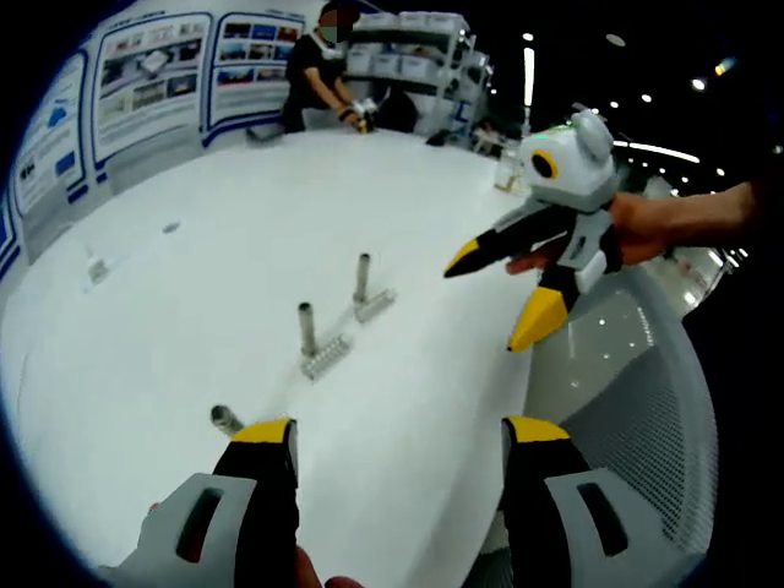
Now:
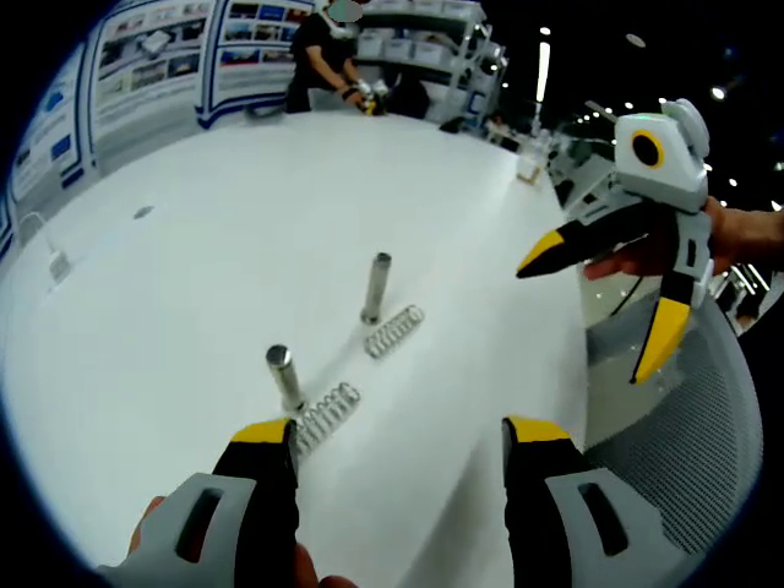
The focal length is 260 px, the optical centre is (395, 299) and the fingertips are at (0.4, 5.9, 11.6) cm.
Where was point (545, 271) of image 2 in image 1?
[468, 271]
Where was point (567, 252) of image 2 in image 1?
[483, 256]
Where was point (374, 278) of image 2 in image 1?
[360, 269]
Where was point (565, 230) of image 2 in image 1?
[482, 238]
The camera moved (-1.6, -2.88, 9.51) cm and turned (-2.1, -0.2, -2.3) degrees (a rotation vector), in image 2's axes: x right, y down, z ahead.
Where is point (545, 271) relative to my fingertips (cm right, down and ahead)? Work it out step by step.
Match in image 1: (468, 271)
Lens distortion: too large to triangulate
Depth by eye ≈ 17.6 cm
Right of the camera ≈ 11.5 cm
Down from the camera ≈ -2.2 cm
From the fingertips = (right, down, depth) - fingertips = (11.5, -2.2, 17.6) - (0.4, 5.9, 11.6) = (11.1, -8.1, 6.0) cm
Between the fingers? no
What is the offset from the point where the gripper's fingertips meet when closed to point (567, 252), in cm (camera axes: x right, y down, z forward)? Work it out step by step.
Match in image 1: (483, 256)
Lens distortion: too large to triangulate
Depth by eye ≈ 16.2 cm
Right of the camera ≈ 12.9 cm
Down from the camera ≈ -3.5 cm
From the fingertips = (right, down, depth) - fingertips = (12.9, -3.5, 16.2) - (0.4, 5.9, 11.6) = (12.5, -9.4, 4.6) cm
Between the fingers? no
